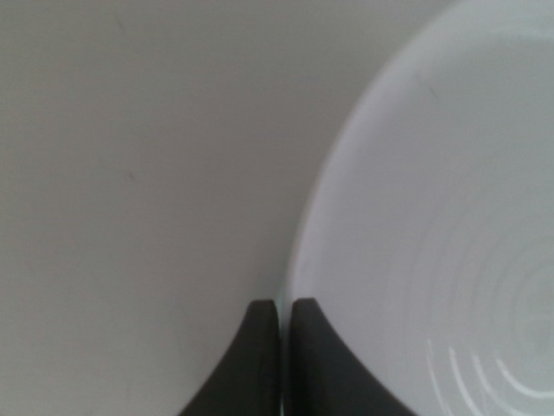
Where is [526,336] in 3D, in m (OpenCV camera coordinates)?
(0.070, 0.036, 0.149)

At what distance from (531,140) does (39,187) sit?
0.585 ft

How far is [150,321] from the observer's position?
21.8 cm

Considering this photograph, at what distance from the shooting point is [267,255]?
0.764 ft

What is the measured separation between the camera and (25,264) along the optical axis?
8.14 inches

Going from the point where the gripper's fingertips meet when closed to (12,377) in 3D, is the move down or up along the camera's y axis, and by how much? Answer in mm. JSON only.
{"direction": "down", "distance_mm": 34}

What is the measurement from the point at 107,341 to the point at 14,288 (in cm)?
4.2

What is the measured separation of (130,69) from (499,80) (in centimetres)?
15.0

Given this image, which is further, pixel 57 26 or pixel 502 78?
pixel 57 26

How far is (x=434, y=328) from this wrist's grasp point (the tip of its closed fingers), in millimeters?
47

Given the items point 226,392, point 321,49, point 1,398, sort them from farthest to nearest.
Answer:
point 321,49
point 1,398
point 226,392

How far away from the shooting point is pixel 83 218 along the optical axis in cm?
21.3

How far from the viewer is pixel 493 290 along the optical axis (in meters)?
0.147

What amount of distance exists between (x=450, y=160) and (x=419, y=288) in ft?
0.119

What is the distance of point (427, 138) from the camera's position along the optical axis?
0.144m

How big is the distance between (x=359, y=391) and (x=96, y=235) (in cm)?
16.1

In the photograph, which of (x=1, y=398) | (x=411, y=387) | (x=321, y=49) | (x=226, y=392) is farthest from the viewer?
(x=321, y=49)

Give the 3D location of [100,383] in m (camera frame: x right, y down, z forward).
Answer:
(-0.071, 0.070, 0.210)

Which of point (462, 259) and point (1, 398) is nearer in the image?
point (462, 259)

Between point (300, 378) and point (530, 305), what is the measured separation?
0.087 metres

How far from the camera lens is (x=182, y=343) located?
0.220 meters

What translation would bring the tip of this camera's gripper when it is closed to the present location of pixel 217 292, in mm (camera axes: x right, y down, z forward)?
(-28, 6, 106)

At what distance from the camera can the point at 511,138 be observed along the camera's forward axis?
14.8 centimetres

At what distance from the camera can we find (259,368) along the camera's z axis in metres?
0.087

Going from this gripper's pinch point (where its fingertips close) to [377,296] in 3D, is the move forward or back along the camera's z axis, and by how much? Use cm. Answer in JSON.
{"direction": "forward", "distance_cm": 2.1}

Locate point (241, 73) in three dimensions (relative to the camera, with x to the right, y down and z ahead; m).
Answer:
(-0.016, -0.062, 0.240)
